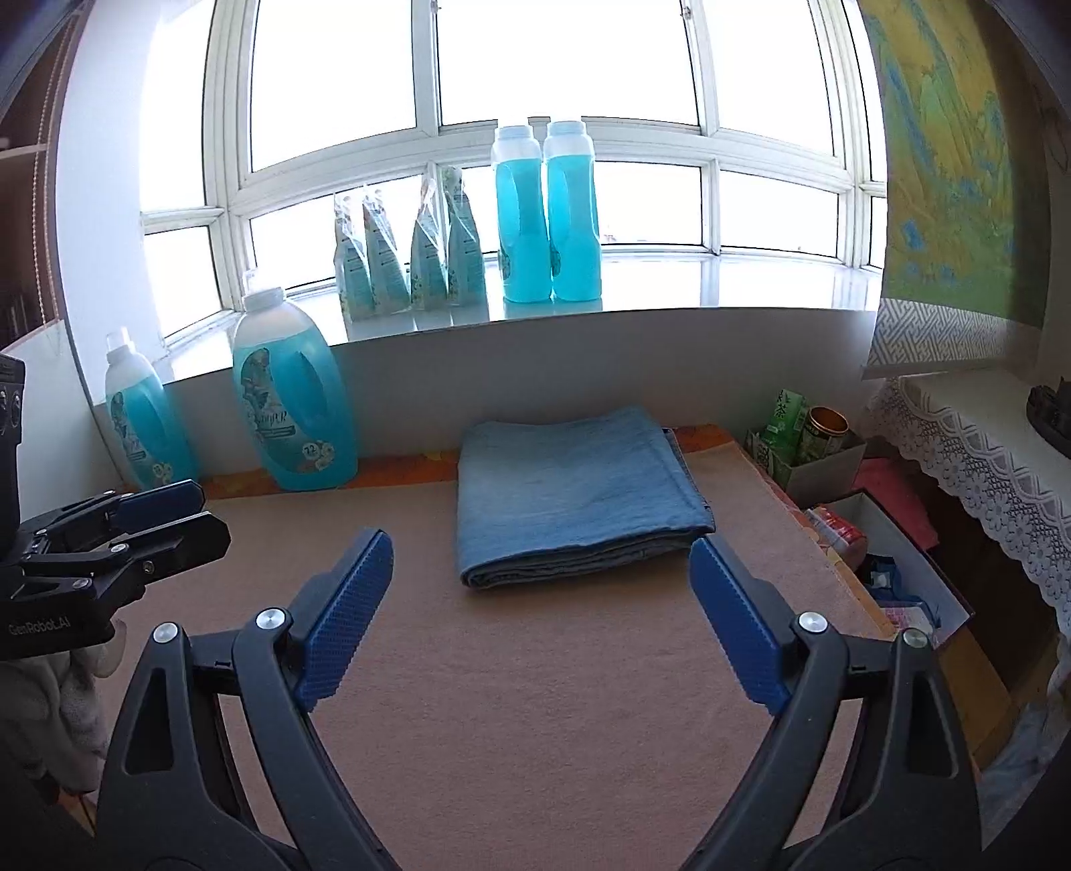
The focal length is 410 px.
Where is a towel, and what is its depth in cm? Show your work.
Position in the image: (578, 497)
Opposite edges: (458, 508), (690, 477)
Apparent size = √((690 - 458)² + (508 - 477)²) = 234 px
Real size ≈ 25.2 cm
Distance from the camera = focal length · real size / apparent size = 410 · 25.2 / 234 = 44.2 cm
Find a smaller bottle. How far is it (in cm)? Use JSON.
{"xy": [567, 149], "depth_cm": 49.4}
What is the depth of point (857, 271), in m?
1.144
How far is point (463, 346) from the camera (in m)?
0.531
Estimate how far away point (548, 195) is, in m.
0.533
